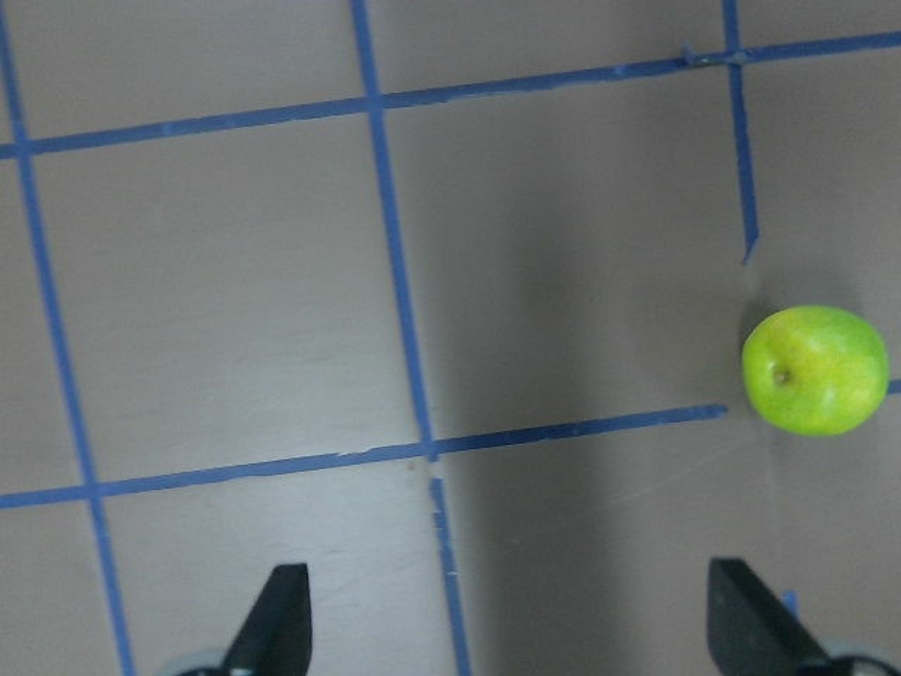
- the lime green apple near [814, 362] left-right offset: 21 centimeters right.
